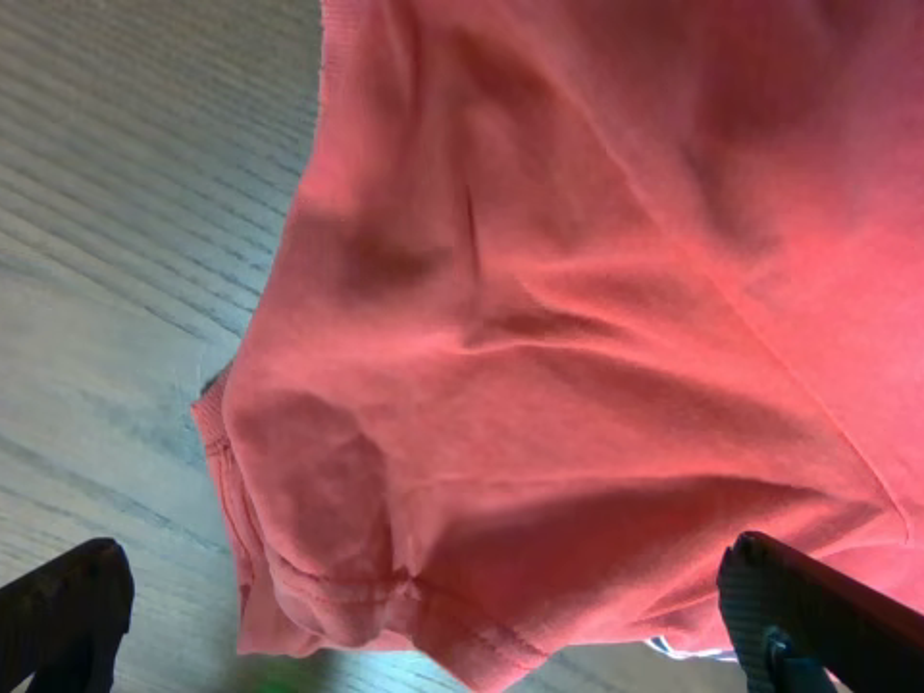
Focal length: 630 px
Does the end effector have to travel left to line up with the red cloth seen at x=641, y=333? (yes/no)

no

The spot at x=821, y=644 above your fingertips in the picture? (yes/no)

no

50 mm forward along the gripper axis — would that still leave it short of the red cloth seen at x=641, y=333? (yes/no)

yes

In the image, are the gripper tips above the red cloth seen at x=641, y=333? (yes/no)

no

